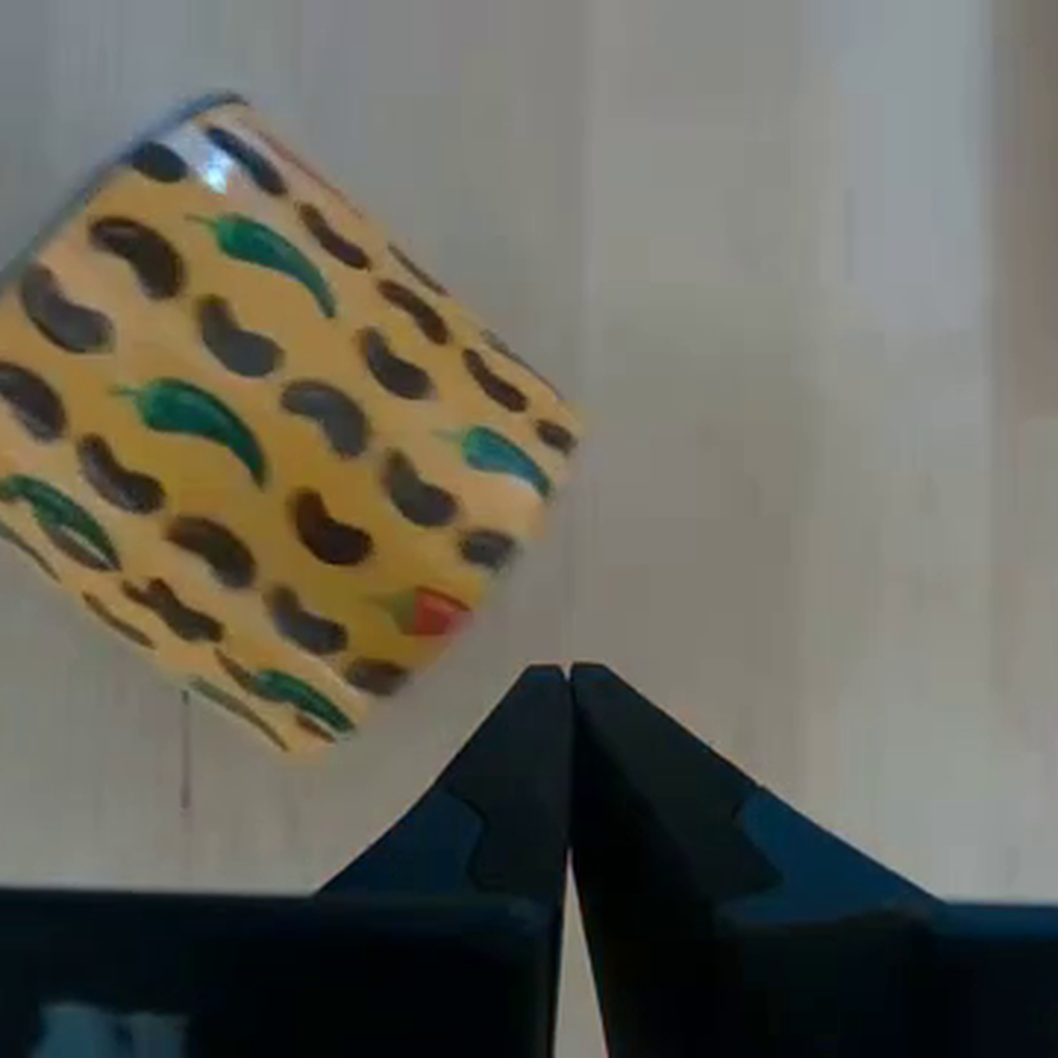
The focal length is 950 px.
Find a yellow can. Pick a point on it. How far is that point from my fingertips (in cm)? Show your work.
Where the fingertips would meet: pixel (557, 704), depth ≈ 11.0 cm
Yellow can: pixel (242, 468), depth ≈ 9.7 cm
Forward = object depth - fingertip depth = 9.7 - 11.0 = -1.3 cm
Right of the fingertips ≈ -3.3 cm
Down from the fingertips ≈ -2.6 cm
Total distance = √(forward² + right² + down²) = √((-1.3)² + (-3.3)² + (-2.6)²) = 4.4 cm
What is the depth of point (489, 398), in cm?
10.7
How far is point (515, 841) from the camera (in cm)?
6.4
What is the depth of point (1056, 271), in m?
0.21
